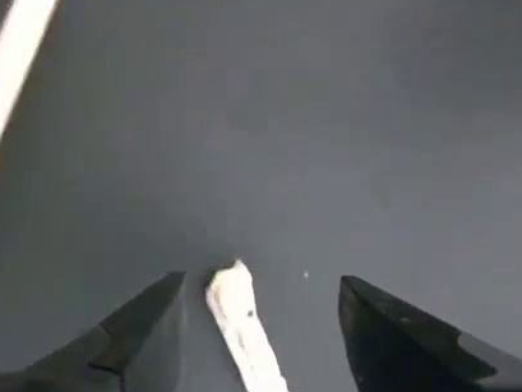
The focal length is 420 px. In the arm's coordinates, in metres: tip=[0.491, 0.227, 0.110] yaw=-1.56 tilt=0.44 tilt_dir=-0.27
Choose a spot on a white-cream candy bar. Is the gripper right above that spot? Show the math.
White-cream candy bar: at (246, 335)
Going straight down, the gripper lands at: (226, 270)
Offset right in the image ≈ 0.010 m
Offset up in the image ≈ -0.031 m
Image right, in the arm's axes = (cos(yaw), sin(yaw)) = (cos(-1.56), sin(-1.56)) = (0.011, -1.000)
Image up, in the arm's axes = (-sin(yaw), cos(yaw)) = (1.000, 0.011)
Move = offset right · image right + offset up · image up = 0.010 · (0.011, -1.000) + (-0.031) · (1.000, 0.011) = (-0.031, -0.010) m
New position = tip + move = (0.491, 0.227) + (-0.031, -0.010) = (0.460, 0.217) m
Length of the move = √((-0.031)² + (-0.010)²) = 0.033 m
Lined up (within 0.02 m)? 0.033 ≥ 0.02, so no
